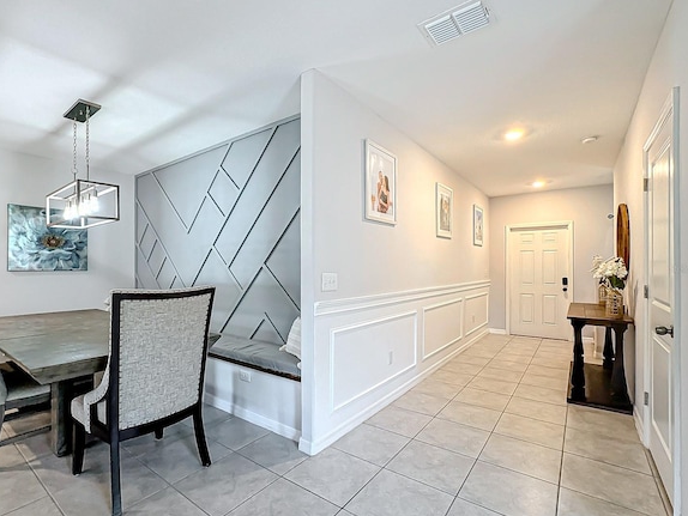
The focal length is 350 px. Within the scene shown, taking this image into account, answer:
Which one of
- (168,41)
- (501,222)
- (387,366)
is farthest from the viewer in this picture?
(501,222)

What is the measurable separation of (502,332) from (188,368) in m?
5.58

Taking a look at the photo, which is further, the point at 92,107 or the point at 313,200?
the point at 92,107

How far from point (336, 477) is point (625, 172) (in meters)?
3.82

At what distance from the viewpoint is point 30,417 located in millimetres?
2632

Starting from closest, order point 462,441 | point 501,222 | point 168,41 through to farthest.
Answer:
point 168,41
point 462,441
point 501,222

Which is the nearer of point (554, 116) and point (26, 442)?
point (26, 442)

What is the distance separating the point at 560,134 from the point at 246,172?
9.88ft

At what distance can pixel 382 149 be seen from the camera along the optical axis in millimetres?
3013

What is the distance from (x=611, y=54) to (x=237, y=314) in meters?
3.42

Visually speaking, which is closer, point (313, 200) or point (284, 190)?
point (313, 200)

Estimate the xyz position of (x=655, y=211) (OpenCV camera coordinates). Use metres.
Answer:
(1.89, -0.28, 2.22)

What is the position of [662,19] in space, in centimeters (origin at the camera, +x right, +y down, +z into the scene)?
(162, -122, 190)

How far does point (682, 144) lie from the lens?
1635mm

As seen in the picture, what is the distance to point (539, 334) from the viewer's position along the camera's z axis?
19.3 ft

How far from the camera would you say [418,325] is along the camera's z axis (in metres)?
3.60

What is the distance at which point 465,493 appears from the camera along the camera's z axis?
6.02ft

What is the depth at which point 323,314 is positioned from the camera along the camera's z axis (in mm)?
2304

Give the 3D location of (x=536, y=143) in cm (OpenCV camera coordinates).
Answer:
(193, -116, 367)

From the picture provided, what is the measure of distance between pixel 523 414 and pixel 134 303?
9.51ft

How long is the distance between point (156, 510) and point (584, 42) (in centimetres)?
337

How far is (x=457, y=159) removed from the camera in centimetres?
421

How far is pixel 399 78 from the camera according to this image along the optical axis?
2425mm
